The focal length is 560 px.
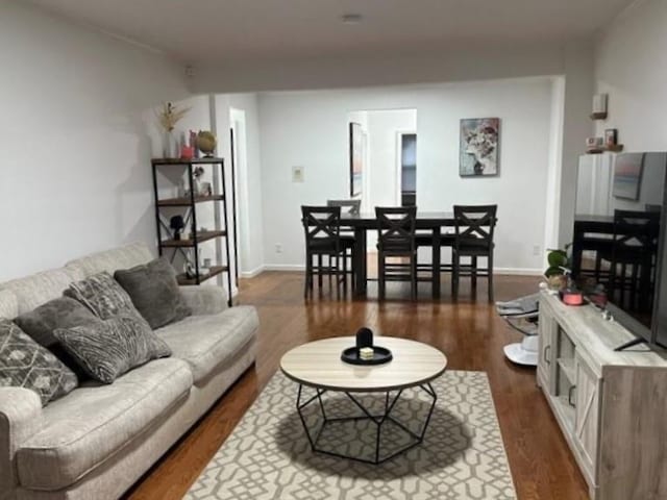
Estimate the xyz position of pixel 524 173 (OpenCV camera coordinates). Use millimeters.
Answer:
(2433, -975, 7117)

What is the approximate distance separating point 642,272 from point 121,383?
96.9 inches

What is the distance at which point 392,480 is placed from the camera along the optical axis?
2607 mm

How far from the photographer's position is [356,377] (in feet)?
9.02

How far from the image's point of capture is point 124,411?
7.91ft

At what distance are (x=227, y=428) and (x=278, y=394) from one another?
0.51 meters

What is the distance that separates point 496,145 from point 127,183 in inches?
182

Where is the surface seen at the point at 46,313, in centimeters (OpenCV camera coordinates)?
(-144, 32, 281)

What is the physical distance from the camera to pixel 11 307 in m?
2.82

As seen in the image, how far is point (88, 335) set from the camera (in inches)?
108

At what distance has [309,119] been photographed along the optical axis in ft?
25.1

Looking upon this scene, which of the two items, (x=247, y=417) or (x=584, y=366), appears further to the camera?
(x=247, y=417)

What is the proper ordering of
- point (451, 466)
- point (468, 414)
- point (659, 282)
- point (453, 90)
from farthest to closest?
point (453, 90) → point (468, 414) → point (451, 466) → point (659, 282)

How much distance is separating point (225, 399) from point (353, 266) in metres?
3.07

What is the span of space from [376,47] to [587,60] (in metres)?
1.80

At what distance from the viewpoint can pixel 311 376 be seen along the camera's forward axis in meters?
2.77

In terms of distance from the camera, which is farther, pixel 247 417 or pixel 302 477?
pixel 247 417

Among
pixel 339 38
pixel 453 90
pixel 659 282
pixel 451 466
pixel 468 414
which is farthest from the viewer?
pixel 453 90

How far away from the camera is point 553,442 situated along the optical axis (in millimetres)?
2943

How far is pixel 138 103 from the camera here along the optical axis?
15.3 ft

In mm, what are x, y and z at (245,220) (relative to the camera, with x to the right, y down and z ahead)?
(-1170, -394, 7430)

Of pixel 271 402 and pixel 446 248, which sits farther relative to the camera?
pixel 446 248

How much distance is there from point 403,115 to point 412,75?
4.69 m
